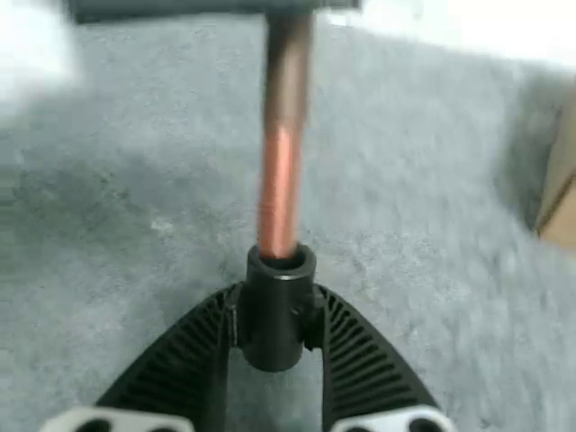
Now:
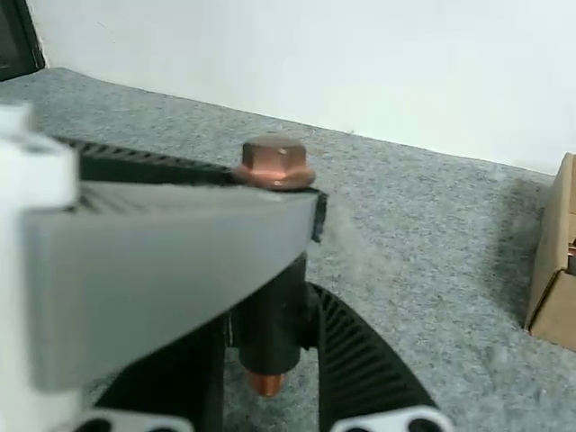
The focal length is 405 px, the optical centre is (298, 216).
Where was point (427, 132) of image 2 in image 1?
[437, 22]
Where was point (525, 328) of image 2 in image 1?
[533, 230]
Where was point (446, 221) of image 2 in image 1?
[455, 121]
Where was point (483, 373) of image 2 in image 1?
[489, 277]
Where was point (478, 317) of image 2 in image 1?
[485, 221]
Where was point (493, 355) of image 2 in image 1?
[500, 259]
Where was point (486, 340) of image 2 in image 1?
[493, 245]
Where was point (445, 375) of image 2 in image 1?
[448, 280]
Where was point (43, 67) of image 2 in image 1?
out of view
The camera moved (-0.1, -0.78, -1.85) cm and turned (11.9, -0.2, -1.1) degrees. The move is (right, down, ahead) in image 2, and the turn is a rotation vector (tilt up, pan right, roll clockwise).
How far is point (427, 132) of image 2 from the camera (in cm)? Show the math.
In image 1: (437, 22)
Lens distortion: small
Without the rotation = (437, 22) rotated by (-11.9, 0.2, 1.1) degrees = (431, 120)
Disparity in y = 120 − 132 = -12 px
Pixels from centre = 120 − 216 = -96 px
Depth = (focal length × move down − pixels from centre × move ahead) ÷ disparity = (405 × (-0.78) − (-96) × (-1.85)) ÷ (-12) = (-315.9 − 177.6) ÷ (-12) = -493.5 ÷ (-12) = 41.1 cm
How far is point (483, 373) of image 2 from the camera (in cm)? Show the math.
In image 1: (489, 277)
Lens distortion: small
Without the rotation = (489, 277) rotated by (-11.9, 0.2, 1.1) degrees = (499, 371)
Disparity in x = 499 − 483 = 16 px
Pixels from centre = 499 − 298 = 201 px
Depth = (focal length × move right − pixels from centre × move ahead) ÷ disparity = (405 × (-0.1) − 201 × (-1.85)) ÷ 16 = (-40.5 − (-371.85)) ÷ 16 = 331.35 ÷ 16 = 20.7 cm
